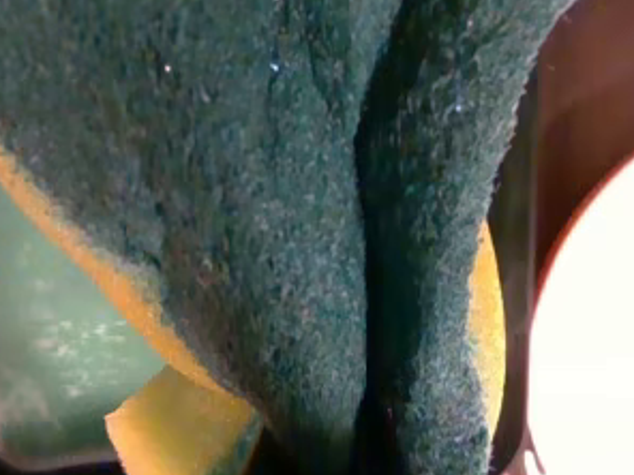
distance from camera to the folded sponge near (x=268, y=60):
7.9 centimeters
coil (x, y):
not visible
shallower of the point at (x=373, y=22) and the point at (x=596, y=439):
the point at (x=373, y=22)
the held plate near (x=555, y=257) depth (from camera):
not in this picture
